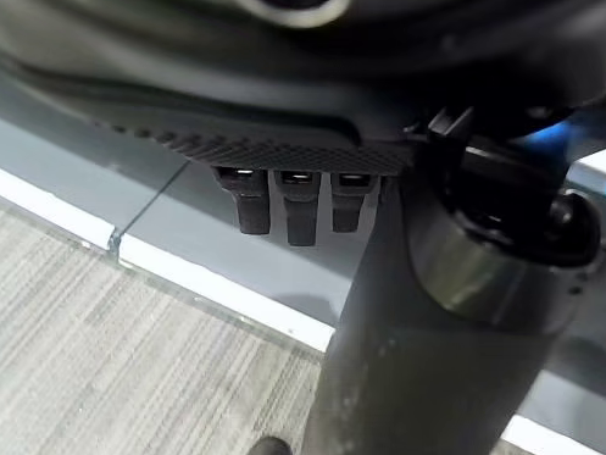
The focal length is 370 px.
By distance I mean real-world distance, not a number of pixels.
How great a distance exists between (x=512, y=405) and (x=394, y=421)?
0.021 m

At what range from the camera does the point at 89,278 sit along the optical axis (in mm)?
652

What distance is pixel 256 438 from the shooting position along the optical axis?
53.2cm

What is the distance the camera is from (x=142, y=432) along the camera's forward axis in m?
0.550

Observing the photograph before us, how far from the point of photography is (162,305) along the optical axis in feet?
2.053

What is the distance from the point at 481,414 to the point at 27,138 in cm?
69.5

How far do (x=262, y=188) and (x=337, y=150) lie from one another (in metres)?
0.075

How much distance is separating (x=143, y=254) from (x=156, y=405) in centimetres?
22.1

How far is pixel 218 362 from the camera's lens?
22.88 inches

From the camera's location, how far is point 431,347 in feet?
0.191

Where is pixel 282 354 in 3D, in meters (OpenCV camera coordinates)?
(-0.031, 0.197, 0.579)

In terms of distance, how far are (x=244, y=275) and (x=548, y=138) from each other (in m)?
0.450

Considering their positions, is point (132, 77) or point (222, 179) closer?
point (132, 77)

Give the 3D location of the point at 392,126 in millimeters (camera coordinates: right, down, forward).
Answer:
(14, -16, 57)

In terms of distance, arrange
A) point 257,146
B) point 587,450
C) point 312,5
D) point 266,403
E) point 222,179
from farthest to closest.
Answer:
point 266,403
point 587,450
point 222,179
point 257,146
point 312,5

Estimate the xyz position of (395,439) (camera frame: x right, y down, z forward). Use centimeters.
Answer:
(1.8, 4.1, 7.0)

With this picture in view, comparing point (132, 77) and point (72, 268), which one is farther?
point (72, 268)

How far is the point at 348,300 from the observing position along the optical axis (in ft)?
0.251

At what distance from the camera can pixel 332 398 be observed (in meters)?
0.079

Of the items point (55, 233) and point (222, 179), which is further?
point (55, 233)

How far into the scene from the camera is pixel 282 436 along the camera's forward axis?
0.530 m

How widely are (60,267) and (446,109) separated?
744 millimetres

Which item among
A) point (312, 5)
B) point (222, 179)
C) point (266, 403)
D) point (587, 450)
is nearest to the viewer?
point (312, 5)
